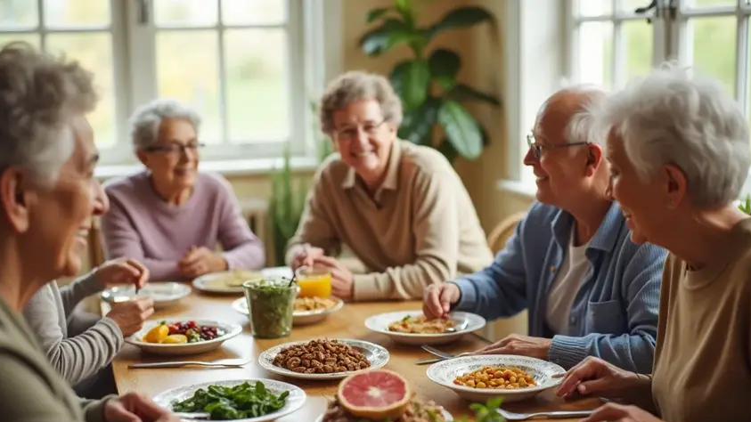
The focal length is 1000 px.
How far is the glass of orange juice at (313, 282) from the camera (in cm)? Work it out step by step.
Opposite edges: (296, 280), (331, 280)
Actual size ≈ 9.6 cm
Size in the image = 331 - 296 = 35 px
Distance from the camera = focal length · actual size / size in the image = 1000 · 9.6 / 35 = 274.3 cm
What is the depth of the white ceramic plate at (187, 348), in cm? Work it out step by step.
Opposite edges: (126, 338), (237, 335)
Actual size ≈ 25.4 cm
Size in the image = √((237 - 126)² + (338 - 335)²) = 111 px
Distance from the camera = focal length · actual size / size in the image = 1000 · 25.4 / 111 = 228.8 cm
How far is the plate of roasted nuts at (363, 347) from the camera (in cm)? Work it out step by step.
Opposite edges: (258, 358), (390, 358)
Actual size ≈ 27.3 cm
Size in the image = 390 - 258 = 132 px
Distance from the camera = focal length · actual size / size in the image = 1000 · 27.3 / 132 = 206.8 cm
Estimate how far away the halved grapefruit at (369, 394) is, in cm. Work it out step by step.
Opposite edges: (335, 395), (411, 395)
Actual size ≈ 12.7 cm
Size in the image = 411 - 335 = 76 px
Distance from the camera = focal length · actual size / size in the image = 1000 · 12.7 / 76 = 167.1 cm
